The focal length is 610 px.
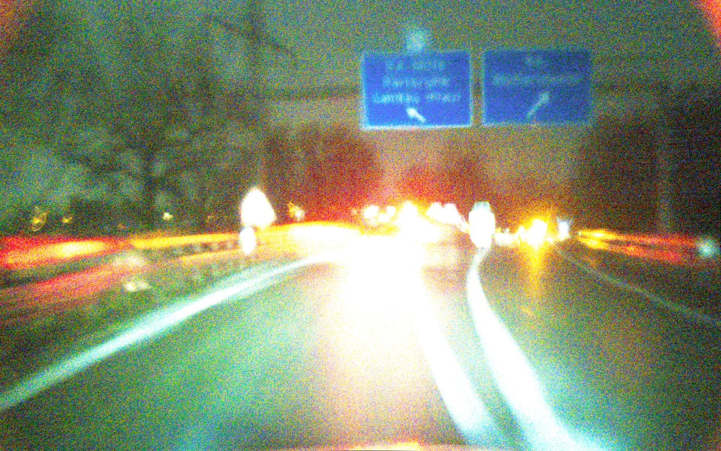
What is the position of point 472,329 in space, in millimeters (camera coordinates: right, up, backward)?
(1598, -1540, -9110)

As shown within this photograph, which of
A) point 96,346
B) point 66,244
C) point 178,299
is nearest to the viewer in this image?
point 96,346

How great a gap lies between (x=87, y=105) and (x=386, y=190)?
464 inches

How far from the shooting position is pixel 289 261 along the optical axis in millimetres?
24506

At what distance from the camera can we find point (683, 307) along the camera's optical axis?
39.8 feet

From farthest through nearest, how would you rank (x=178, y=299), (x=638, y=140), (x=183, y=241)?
(x=638, y=140) → (x=183, y=241) → (x=178, y=299)

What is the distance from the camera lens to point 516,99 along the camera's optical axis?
2469 centimetres

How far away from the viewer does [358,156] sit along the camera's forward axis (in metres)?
24.8

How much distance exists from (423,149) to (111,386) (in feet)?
66.1

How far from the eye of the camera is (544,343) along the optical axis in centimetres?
817

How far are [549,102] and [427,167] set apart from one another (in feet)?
18.2

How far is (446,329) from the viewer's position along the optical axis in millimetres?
8932

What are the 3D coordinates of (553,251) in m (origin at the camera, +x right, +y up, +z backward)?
(7.68, -1.16, -24.84)

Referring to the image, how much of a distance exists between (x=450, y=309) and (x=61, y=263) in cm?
632

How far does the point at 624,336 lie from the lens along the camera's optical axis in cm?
879

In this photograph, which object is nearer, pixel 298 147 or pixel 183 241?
pixel 183 241

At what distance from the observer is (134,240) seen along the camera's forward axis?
10.8m

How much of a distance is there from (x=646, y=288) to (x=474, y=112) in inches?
426

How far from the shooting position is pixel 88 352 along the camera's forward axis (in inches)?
275

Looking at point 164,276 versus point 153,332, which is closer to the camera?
point 153,332

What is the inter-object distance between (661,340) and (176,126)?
18894 mm

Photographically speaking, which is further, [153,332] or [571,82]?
[571,82]

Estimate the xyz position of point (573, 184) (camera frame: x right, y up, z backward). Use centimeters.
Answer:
(846, 146, -2473)
